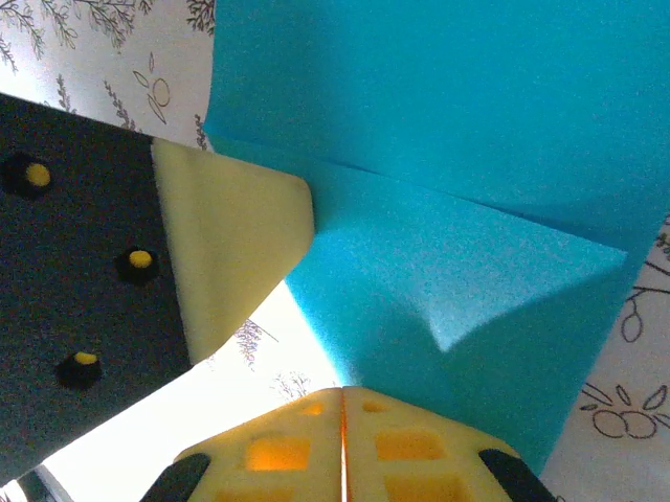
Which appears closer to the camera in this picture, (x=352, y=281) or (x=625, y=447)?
(x=625, y=447)

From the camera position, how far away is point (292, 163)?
3.66 inches

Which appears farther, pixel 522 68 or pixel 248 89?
pixel 248 89

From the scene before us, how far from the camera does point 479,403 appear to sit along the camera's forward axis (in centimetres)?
8.1

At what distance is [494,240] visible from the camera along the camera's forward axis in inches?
2.82

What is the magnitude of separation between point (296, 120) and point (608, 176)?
60 millimetres

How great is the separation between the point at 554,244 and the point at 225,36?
0.277 ft

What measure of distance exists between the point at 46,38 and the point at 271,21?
0.10 m

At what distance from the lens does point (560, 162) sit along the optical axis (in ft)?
0.21

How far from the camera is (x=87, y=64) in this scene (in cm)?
12.9

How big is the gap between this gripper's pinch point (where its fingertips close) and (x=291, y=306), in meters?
0.03

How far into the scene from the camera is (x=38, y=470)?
0.26 m

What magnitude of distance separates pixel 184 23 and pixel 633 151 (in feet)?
0.33

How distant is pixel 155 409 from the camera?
157mm

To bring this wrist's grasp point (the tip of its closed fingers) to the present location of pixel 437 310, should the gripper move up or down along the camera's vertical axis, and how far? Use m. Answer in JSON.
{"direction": "up", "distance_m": 0.024}

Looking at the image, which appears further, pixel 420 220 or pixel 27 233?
pixel 420 220

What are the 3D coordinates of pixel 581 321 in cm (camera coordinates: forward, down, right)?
(6.7, 1.2, 4.0)

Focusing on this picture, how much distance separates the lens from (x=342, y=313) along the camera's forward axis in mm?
95

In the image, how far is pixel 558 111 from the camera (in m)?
0.06

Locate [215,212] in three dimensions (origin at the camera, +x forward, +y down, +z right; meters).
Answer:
(0.064, -0.006, -0.019)

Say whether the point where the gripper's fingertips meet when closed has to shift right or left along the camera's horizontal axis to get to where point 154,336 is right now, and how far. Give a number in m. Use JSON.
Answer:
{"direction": "left", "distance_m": 0.029}

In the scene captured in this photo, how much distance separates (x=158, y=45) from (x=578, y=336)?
0.12 meters

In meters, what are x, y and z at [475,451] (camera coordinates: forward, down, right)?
(0.063, 0.031, 0.021)

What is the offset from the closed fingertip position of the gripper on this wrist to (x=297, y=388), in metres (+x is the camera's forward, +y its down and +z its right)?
(0.017, 0.002, -0.012)

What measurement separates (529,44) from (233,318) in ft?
0.21
